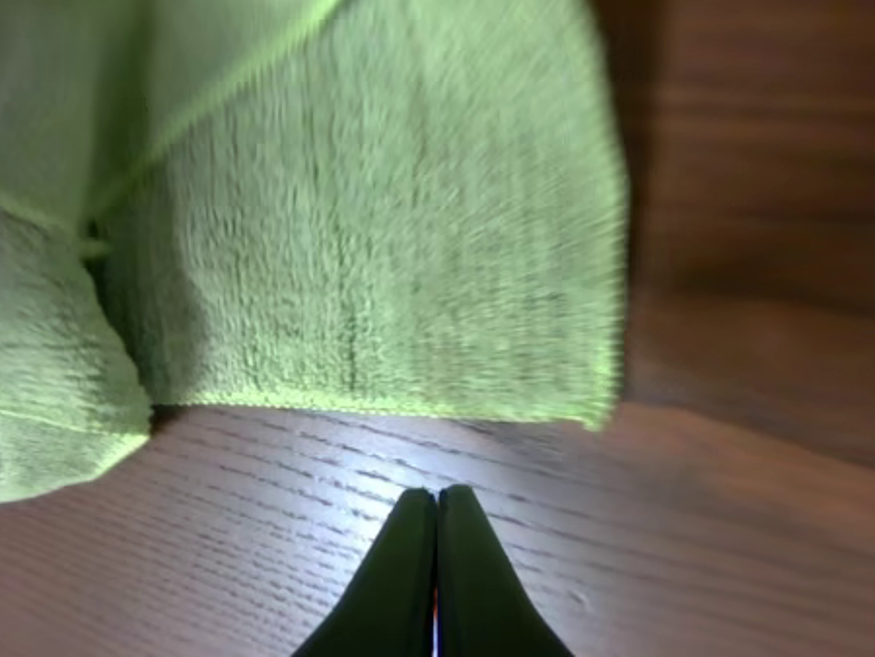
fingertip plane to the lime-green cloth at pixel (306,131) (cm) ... 8.5
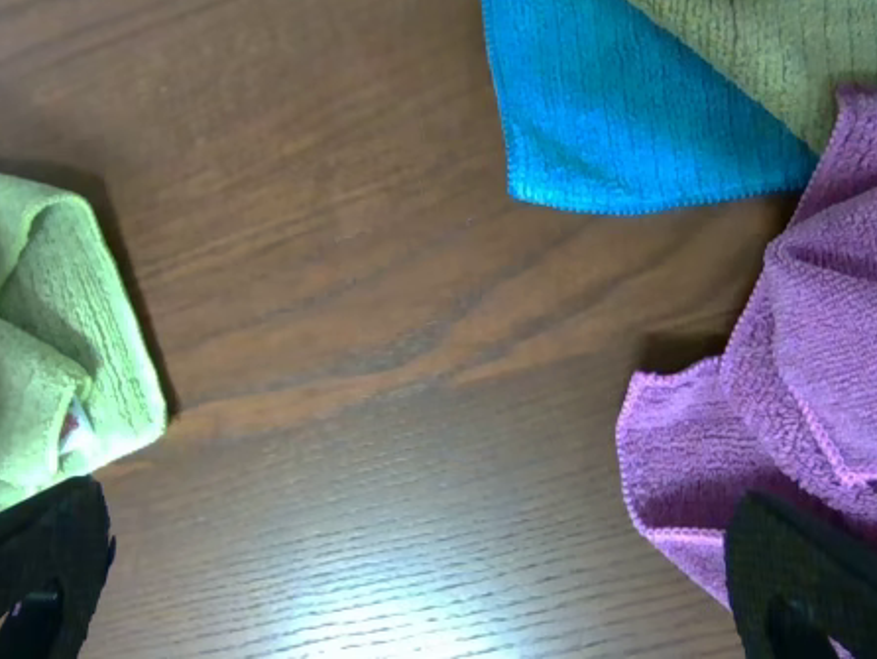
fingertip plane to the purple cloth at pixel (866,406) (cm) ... 8.7
